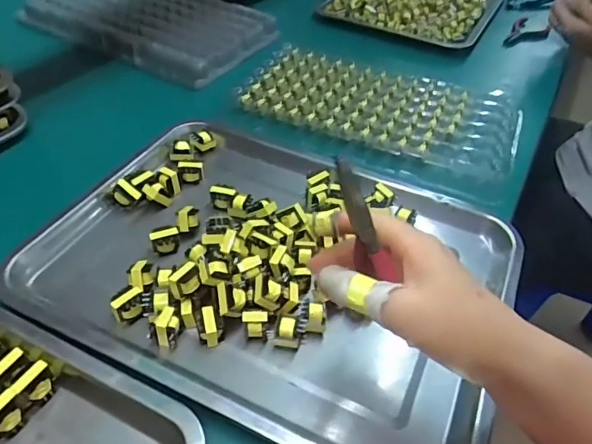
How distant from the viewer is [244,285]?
1.263ft

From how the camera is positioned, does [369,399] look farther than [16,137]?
No

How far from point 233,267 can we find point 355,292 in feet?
0.472

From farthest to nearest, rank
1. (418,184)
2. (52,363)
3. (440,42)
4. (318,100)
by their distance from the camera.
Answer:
1. (440,42)
2. (318,100)
3. (418,184)
4. (52,363)

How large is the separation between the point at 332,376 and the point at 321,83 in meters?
0.413

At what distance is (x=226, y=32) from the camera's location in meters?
0.714

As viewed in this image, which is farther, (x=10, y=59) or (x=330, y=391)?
(x=10, y=59)

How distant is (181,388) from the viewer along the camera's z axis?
0.324m

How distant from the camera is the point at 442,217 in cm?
48.7

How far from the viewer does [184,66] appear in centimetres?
65.0

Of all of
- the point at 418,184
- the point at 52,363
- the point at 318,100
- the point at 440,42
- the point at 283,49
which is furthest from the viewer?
the point at 440,42

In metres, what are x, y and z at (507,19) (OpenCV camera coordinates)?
(0.383, -0.369, 0.871)

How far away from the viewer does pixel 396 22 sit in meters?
0.801

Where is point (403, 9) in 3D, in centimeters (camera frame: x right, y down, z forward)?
(18.3, -36.0, 81.2)

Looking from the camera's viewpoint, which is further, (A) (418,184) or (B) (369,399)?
(A) (418,184)

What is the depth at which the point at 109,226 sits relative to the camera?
18.06 inches

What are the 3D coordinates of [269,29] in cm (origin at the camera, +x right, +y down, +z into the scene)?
(-4.2, -30.3, 75.3)

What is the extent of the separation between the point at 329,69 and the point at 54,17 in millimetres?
416

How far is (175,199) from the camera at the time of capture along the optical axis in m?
0.488

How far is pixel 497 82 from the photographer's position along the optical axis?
0.761 m

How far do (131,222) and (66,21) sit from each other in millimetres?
417

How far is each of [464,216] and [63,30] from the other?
623 millimetres

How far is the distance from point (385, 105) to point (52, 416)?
1.605ft
